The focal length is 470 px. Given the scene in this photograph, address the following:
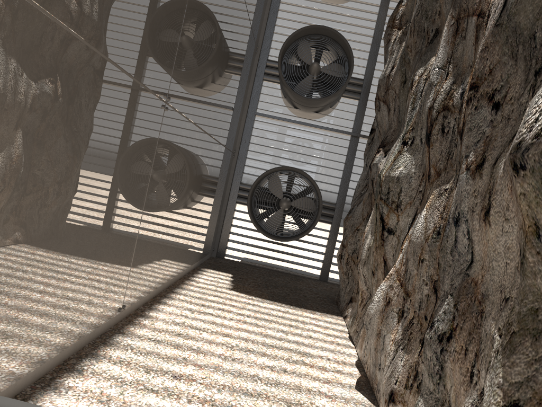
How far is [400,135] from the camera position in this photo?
6244 mm

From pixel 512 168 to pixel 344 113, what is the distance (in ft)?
30.4

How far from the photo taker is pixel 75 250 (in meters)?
3.75

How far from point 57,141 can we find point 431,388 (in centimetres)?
321

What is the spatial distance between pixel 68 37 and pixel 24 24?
1.52 feet

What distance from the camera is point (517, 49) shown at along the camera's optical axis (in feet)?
10.3

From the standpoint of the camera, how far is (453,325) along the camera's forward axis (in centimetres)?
329

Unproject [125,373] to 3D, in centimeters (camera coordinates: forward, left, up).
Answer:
(408, 127, -147)

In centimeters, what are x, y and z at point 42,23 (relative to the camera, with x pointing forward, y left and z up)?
(266, 130, 102)

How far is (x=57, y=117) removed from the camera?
304 centimetres

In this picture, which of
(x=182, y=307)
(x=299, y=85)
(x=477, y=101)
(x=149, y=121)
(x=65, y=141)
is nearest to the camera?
(x=65, y=141)

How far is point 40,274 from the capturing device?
129 inches

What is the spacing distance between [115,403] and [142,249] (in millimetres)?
2216

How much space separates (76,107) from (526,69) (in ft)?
9.92

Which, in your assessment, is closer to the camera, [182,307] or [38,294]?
[38,294]

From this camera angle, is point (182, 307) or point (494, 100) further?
point (182, 307)

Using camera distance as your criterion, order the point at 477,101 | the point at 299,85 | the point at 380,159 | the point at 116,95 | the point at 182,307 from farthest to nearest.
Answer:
the point at 299,85 > the point at 380,159 > the point at 182,307 > the point at 116,95 > the point at 477,101

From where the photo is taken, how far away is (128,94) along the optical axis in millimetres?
4116

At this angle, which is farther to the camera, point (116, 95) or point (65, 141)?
point (116, 95)

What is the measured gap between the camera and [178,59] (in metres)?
5.31

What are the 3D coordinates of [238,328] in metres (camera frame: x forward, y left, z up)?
(6.09, 0.42, -1.62)

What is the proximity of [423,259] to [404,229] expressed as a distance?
3.72ft

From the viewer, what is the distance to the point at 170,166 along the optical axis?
19.5ft
